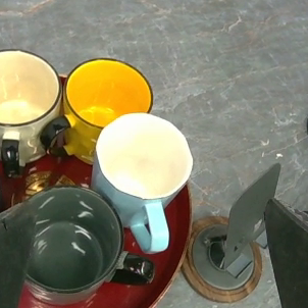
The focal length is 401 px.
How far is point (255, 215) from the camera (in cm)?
34.8
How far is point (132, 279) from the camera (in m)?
0.357
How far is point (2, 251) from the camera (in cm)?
11.7
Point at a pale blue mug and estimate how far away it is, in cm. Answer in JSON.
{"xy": [141, 159], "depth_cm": 34.0}
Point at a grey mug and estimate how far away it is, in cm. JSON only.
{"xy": [70, 241], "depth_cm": 39.5}
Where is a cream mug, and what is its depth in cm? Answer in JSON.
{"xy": [12, 97], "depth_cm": 41.9}
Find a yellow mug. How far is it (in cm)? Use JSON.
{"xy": [107, 93], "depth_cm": 43.8}
